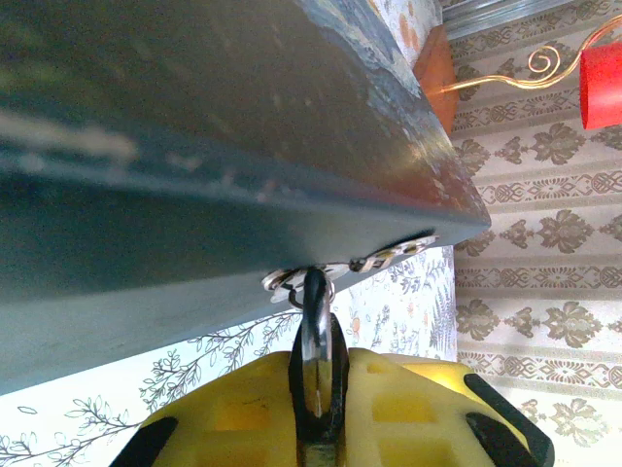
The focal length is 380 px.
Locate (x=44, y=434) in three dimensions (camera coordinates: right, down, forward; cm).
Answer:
(-8.3, 6.2, 11.6)

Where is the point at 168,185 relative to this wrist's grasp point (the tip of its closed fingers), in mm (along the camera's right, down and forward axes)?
(-17, -39, -54)

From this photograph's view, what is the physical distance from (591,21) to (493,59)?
0.469 feet

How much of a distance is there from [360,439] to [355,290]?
24.7cm

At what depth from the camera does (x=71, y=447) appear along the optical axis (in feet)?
0.399

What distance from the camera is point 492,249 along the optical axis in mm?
634

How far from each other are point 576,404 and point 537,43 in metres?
0.577

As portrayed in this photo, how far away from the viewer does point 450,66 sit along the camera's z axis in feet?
1.963

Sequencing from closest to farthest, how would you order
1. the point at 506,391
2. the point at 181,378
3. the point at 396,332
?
the point at 181,378 < the point at 396,332 < the point at 506,391

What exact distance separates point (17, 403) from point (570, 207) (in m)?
0.682

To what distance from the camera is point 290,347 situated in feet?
0.737

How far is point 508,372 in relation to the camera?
0.600 meters

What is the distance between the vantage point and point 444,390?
0.070 m

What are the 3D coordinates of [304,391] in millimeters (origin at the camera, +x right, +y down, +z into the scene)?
(-2, 30, 71)

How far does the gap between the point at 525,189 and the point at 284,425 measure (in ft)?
2.185

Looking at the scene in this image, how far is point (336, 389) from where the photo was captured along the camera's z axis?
0.236ft

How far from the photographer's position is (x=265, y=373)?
0.079m

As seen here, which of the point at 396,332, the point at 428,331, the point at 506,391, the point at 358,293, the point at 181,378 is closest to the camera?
the point at 181,378

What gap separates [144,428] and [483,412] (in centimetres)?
5.6

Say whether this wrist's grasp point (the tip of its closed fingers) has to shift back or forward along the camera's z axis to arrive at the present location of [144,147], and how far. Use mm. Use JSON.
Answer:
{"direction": "back", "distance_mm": 57}

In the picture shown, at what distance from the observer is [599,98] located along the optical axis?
373mm

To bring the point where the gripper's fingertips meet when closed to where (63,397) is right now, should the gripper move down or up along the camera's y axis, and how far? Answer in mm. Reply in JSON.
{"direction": "down", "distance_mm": 18}

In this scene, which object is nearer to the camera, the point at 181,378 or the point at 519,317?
the point at 181,378

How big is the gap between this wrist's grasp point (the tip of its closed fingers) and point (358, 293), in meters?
0.217

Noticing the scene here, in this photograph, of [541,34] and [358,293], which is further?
[541,34]

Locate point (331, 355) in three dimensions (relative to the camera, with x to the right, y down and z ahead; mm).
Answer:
(3, 24, 75)
